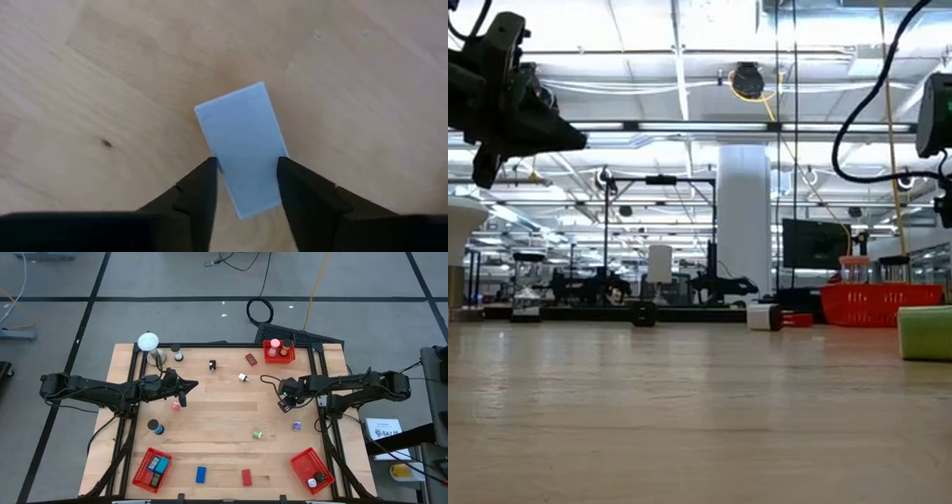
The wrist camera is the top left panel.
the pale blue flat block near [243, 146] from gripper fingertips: 0.5 in
